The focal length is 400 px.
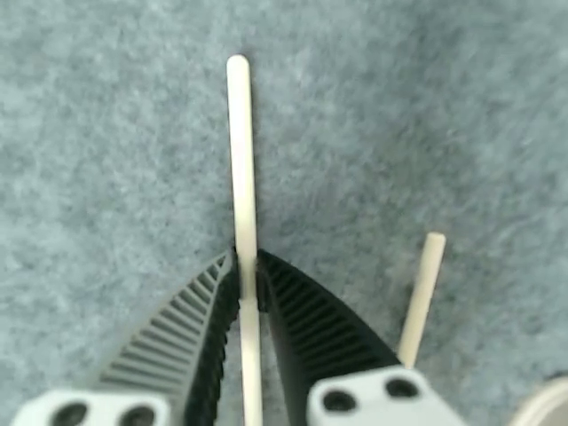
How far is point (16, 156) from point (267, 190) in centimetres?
6.1

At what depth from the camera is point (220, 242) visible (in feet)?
0.355

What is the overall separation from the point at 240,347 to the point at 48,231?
61 millimetres

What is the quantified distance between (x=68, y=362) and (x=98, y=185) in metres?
0.051

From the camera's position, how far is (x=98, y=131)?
9.8 centimetres

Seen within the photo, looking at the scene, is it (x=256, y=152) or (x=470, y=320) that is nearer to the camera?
(x=256, y=152)

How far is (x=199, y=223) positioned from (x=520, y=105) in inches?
3.65

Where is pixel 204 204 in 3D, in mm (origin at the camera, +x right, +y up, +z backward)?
(-21, 2, -105)

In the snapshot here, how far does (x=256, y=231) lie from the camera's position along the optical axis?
0.358ft

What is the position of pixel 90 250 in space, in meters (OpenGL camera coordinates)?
(-0.050, -0.010, -0.104)

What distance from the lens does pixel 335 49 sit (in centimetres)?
10.0

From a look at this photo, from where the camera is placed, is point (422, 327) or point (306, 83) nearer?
point (306, 83)

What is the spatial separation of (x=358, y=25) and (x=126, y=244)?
0.081 meters

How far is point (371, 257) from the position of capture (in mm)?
115

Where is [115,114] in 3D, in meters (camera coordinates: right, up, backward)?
(-0.040, 0.024, -0.097)

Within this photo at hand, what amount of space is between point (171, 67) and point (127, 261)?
2.00 inches

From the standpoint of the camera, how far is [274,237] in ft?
0.361

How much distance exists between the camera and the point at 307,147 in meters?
0.105

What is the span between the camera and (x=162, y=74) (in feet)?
0.316

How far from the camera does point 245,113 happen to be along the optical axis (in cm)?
10.0
